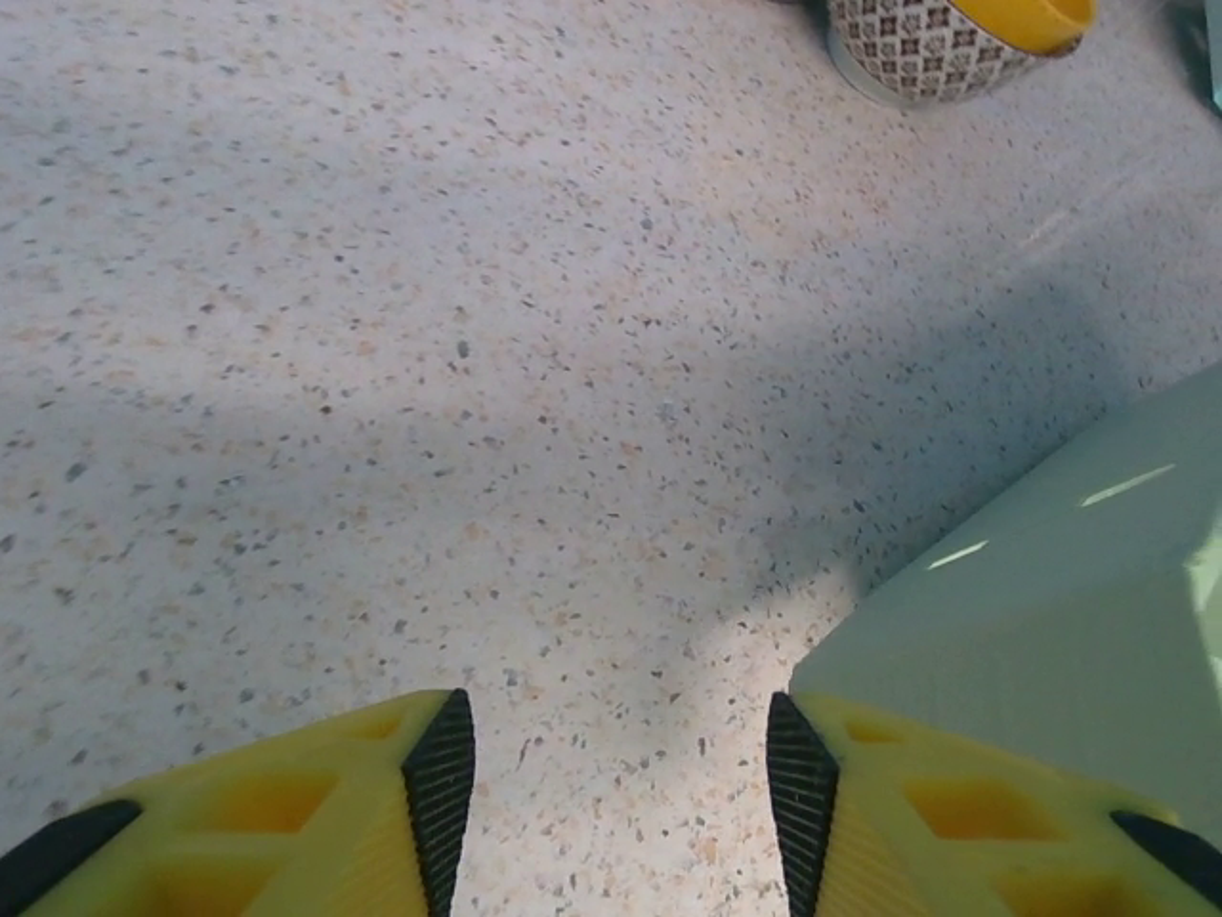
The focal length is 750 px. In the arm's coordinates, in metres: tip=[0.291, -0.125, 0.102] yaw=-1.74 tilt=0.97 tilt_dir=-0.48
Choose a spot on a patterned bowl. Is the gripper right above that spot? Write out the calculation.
Patterned bowl: at (909, 52)
Going straight down, the gripper lands at: (456, 759)
Gap right in the picture ≈ 0.142 m
Gap up in the picture ≈ 0.259 m
Picture right, in the arm's axes = (cos(yaw), sin(yaw)) = (cos(-1.74), sin(-1.74)) = (-0.168, -0.986)
Picture up, in the arm's axes = (-sin(yaw), cos(yaw)) = (0.986, -0.168)
Move = gap right * picture right + gap up * picture up = 0.142 * (-0.168, -0.986) + 0.259 * (0.986, -0.168) = (0.232, -0.184) m
New position = tip + move = (0.291, -0.125) + (0.232, -0.184) = (0.523, -0.309) m
Length of the move = sqrt(0.232^2 + (-0.184)^2) = 0.296 m
Lined up (within 0.02 m)? 0.296 >= 0.02, so no
